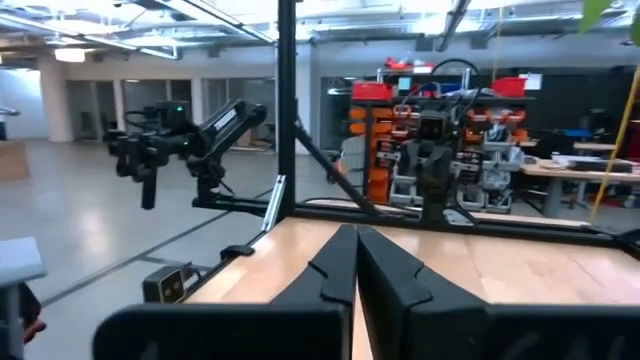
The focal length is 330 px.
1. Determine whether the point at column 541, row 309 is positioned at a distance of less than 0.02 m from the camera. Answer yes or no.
no
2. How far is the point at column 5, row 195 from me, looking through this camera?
Approximately 3.60 m.
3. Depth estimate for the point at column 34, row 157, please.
4.83 m.
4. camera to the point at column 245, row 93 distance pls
Its depth is about 4.91 m.
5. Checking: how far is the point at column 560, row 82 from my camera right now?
3.89 m from the camera.
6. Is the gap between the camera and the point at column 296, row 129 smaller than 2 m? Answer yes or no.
yes
